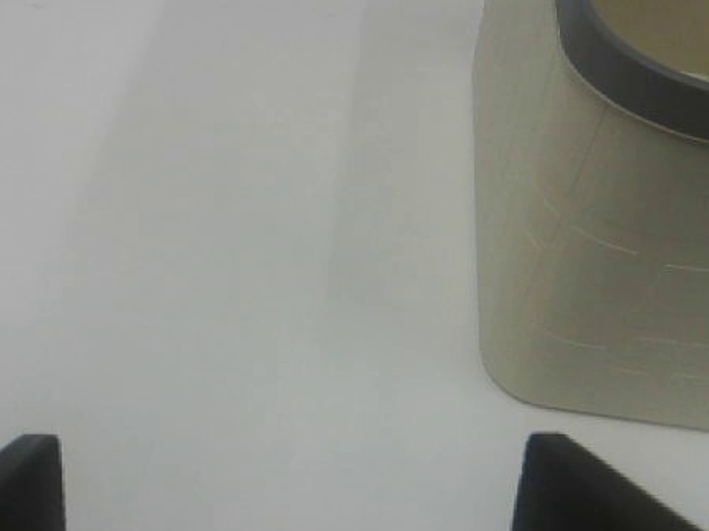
Operator: Side of the beige bin at (647,235) with respect to the end effector: left or right?
Robot: Right
Operator: 10cm forward along the gripper axis — would that still leave it short of the beige bin at (647,235)?
Robot: Yep
